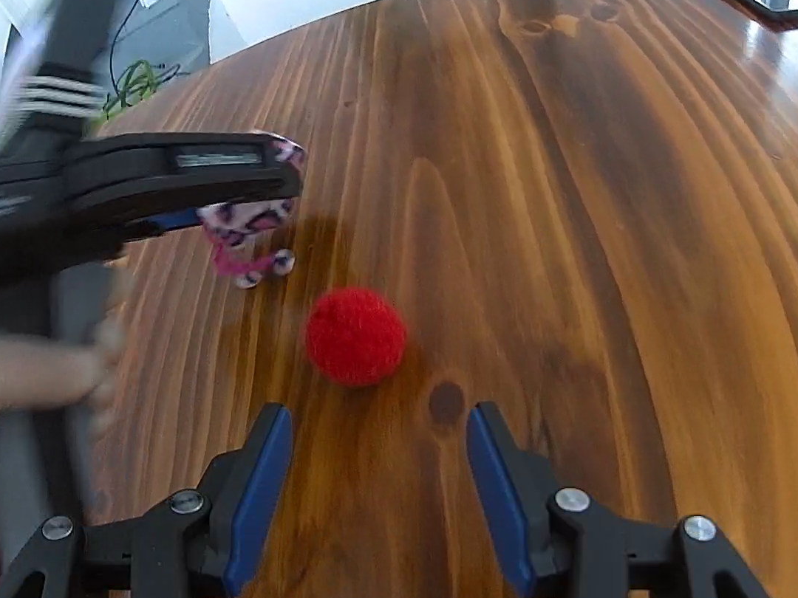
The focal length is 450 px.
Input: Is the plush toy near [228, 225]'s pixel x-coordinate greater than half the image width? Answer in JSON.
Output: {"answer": "no"}
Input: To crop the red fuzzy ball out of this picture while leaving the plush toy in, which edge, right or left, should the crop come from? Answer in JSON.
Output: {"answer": "right"}
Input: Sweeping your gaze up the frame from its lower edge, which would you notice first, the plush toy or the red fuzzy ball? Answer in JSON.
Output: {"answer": "the red fuzzy ball"}
